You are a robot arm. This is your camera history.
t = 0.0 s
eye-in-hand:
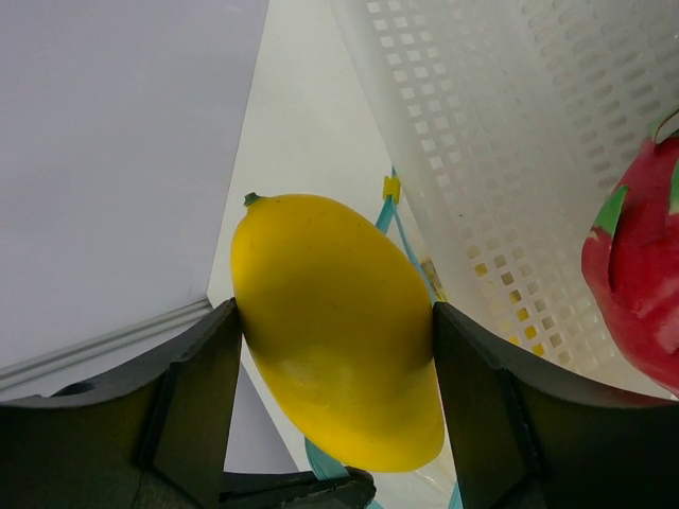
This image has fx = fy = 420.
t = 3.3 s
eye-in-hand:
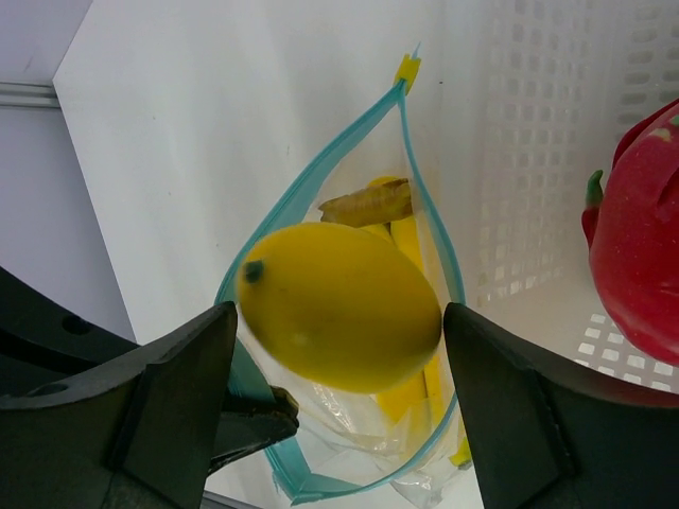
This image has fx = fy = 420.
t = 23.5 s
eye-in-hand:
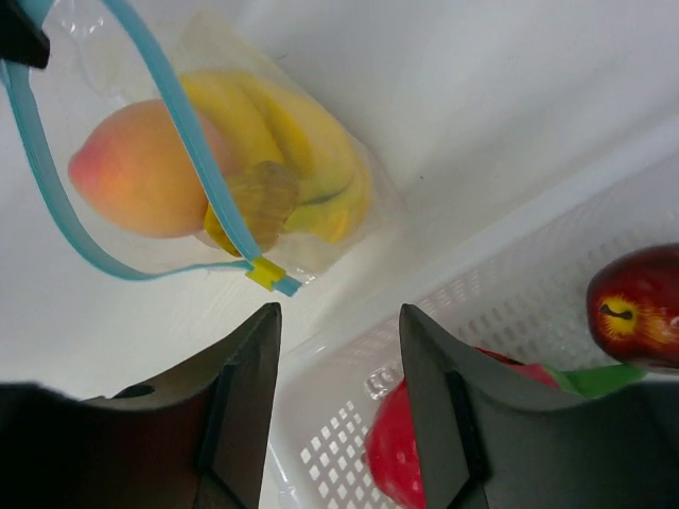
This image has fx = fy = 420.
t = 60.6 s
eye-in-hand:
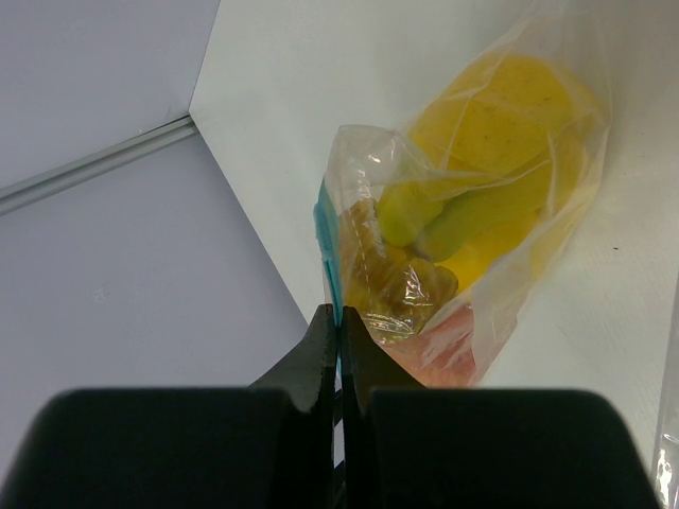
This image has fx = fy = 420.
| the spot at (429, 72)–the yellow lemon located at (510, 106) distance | 10 cm |
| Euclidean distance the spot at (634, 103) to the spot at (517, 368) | 23 cm |
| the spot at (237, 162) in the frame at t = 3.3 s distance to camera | 42 cm |
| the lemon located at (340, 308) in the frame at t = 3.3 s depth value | 13 cm |
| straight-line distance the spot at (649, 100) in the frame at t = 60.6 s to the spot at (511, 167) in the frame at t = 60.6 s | 7 cm |
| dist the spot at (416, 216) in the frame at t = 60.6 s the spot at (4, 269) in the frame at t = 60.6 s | 73 cm |
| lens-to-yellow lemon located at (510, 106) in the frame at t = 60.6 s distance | 18 cm |
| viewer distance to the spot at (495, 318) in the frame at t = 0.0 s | 21 cm |
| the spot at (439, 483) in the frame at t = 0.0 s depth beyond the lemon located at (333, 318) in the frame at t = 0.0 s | 31 cm |
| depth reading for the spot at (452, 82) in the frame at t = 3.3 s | 27 cm |
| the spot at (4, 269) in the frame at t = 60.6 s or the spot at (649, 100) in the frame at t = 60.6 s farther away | the spot at (4, 269) in the frame at t = 60.6 s |
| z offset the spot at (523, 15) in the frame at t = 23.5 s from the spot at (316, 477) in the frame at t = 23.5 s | 7 cm |
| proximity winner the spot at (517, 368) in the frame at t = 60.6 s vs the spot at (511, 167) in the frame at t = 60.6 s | the spot at (511, 167) in the frame at t = 60.6 s |
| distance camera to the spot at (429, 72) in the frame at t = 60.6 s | 26 cm |
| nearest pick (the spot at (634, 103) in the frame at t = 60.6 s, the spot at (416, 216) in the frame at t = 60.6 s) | the spot at (416, 216) in the frame at t = 60.6 s |
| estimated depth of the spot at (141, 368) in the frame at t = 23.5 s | 35 cm |
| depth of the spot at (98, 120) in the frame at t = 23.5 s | 37 cm |
